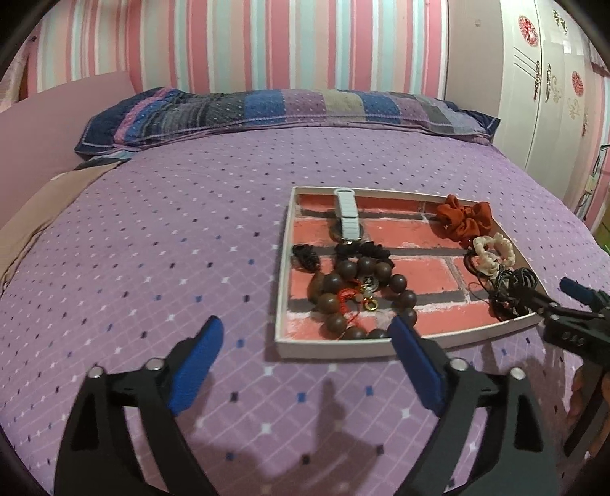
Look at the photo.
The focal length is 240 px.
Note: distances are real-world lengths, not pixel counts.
Say how far point (390, 366) is from point (144, 416). Answer in a sentence.
The straight-line distance between point (390, 366) and point (144, 416) is 18.3 cm.

Need the closer of point (390, 366) and point (368, 229) to the camera. Answer in a sentence.
Weighing point (390, 366) against point (368, 229) for camera distance, the nearer is point (390, 366).

Point (144, 416) vs point (239, 131), which is nearer the lens? Answer in a sentence.
From the camera's viewpoint, the closer of point (144, 416) and point (239, 131) is point (144, 416).

How far are point (127, 158) and point (239, 131) from each other? Answer in a sentence.
As the crow flies, point (127, 158) to point (239, 131) is 48.9 cm.

Depth ordering question: point (127, 158) in front of point (321, 220) relative to the camera? True or false?
false

distance from camera to point (360, 378)? Answer in a sentence.
The distance from the camera to point (360, 378) comes out to 16.6 cm.

Find the distance between point (368, 229) and point (360, 378). Answer in a sentence.
Taking depth into account, point (368, 229) and point (360, 378) are 20.3 cm apart.

